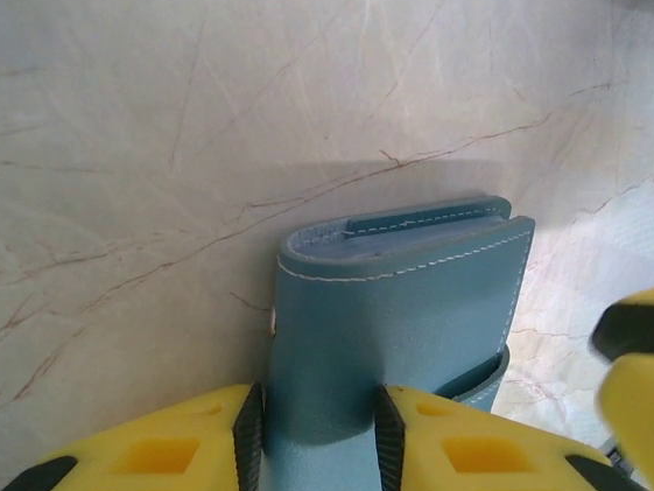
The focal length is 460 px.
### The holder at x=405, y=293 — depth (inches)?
3.4 inches

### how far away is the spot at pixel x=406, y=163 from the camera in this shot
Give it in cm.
10.2 centimetres

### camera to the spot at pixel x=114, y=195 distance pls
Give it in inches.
2.6 inches

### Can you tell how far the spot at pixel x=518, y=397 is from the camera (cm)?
20.6 centimetres

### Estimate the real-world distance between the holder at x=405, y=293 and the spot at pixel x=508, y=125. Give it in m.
0.063 metres

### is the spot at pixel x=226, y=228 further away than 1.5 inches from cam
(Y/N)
Y

